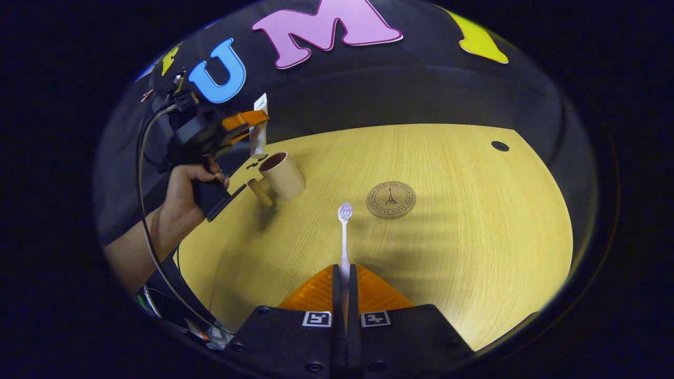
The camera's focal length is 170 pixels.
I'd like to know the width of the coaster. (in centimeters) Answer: Around 8.9 cm.
